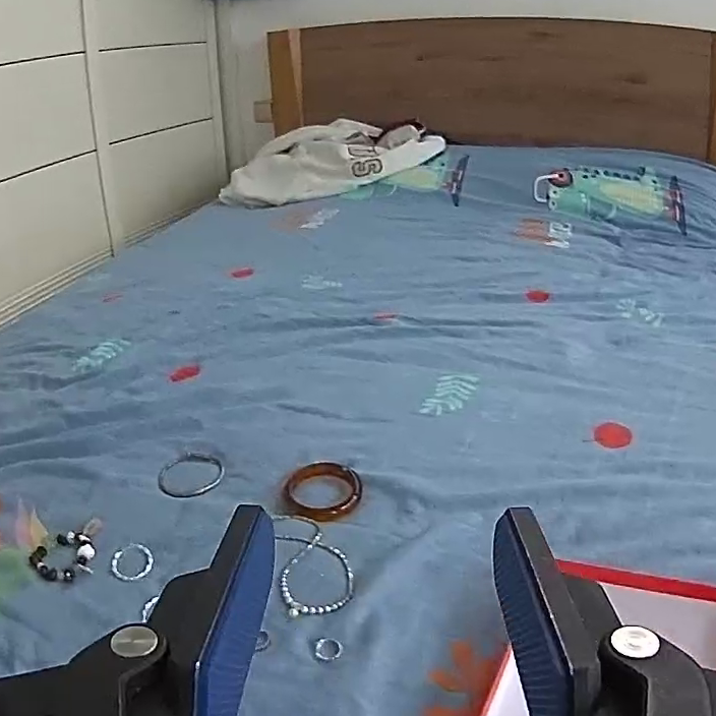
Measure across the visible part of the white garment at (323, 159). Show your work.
Real size ≈ 60.5 cm
Edge pixels: (229, 179), (436, 136)
Size in pixels = √((436 - 229)² + (179 - 136)²) = 211 px
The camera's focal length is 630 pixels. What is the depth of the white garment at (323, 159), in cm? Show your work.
Distance from the camera = focal length × real size / size in pixels = 630 × 60.5 / 211 = 180.6 cm
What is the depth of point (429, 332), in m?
0.909
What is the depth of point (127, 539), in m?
0.554
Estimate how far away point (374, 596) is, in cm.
47.9
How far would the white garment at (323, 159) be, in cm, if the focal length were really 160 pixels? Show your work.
Distance from the camera = focal length × real size / size in pixels = 160 × 60.5 / 211 = 45.9 cm
